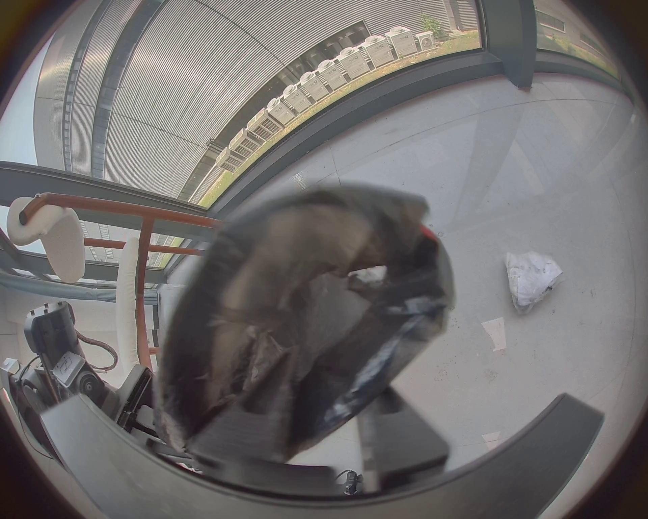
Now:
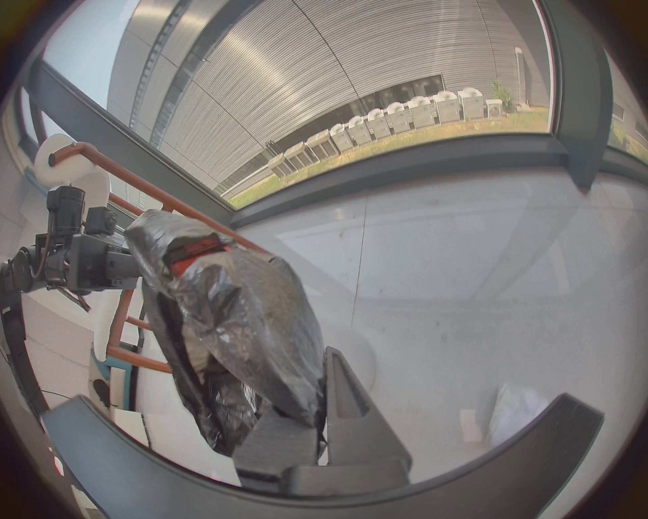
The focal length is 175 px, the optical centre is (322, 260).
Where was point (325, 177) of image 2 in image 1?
[285, 142]
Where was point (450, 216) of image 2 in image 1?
[410, 138]
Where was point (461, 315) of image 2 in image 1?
[448, 214]
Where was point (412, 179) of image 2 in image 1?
[366, 118]
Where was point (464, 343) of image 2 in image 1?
[460, 235]
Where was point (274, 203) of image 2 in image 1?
[243, 186]
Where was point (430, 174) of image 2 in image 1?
[381, 109]
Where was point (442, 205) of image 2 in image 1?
[400, 132]
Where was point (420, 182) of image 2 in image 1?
[373, 118]
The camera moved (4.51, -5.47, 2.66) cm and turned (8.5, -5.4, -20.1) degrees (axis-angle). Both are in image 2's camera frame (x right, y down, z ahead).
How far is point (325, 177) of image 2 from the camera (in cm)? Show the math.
Same point in image 1: (285, 142)
Lens distortion: too large to triangulate
Depth: about 58.9 cm
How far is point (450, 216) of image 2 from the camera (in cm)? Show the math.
Same point in image 1: (410, 138)
Lens distortion: too large to triangulate
Depth: about 35.6 cm
